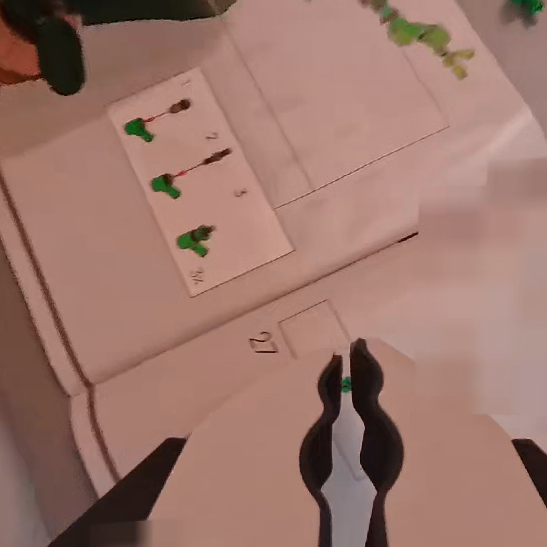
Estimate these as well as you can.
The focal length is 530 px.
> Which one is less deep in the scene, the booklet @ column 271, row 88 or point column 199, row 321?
Point column 199, row 321 is the nearer one.
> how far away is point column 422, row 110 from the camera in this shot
That's 7.7 inches.
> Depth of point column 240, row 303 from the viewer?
I'd say 7.0 inches.
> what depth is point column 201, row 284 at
I'd say 7.2 inches.
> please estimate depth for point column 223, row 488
About 3.2 inches.
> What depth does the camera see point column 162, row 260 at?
Looks like 7.5 inches.
